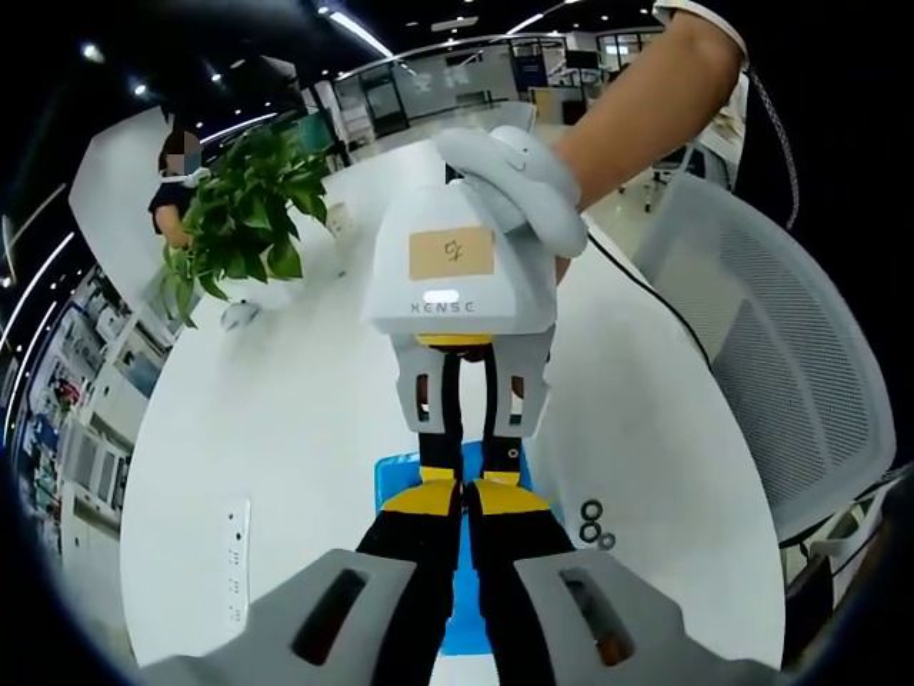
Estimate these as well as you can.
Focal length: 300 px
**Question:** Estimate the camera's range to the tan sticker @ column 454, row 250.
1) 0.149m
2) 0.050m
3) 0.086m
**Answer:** 3

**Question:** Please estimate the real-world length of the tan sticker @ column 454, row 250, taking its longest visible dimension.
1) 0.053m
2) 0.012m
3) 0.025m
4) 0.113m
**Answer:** 3

